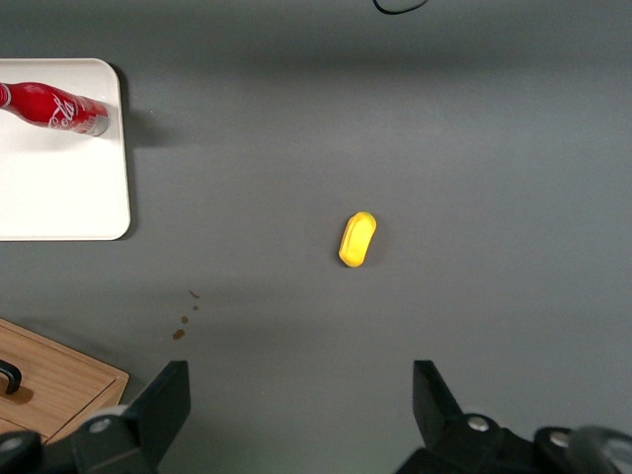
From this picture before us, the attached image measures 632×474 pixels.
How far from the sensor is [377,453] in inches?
25.62

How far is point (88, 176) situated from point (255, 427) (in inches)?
19.17

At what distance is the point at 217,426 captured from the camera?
0.64 meters

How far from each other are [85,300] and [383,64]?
1.949 feet

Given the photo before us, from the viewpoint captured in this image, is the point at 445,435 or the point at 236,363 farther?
the point at 236,363

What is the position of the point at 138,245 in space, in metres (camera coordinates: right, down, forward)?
(-0.286, 0.013, 0.596)

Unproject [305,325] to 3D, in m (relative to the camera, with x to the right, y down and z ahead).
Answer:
(-0.024, 0.142, 0.616)

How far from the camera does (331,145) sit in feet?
1.89

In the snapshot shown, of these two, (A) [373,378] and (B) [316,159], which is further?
(A) [373,378]

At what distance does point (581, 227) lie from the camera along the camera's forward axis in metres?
0.60

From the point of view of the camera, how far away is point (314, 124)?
0.57 meters

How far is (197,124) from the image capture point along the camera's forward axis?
0.57 metres

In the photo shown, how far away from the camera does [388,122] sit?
0.57m

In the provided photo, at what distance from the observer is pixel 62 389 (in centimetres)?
53.5

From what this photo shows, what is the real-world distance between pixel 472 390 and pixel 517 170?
14.48 inches

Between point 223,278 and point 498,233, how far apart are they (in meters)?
0.44

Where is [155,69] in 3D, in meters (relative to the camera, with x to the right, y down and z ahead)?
(-0.244, -0.248, 0.558)

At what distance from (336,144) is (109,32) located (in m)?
0.37

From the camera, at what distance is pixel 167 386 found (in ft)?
0.40

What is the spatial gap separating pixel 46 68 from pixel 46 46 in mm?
31

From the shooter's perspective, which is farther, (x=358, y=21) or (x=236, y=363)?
(x=236, y=363)
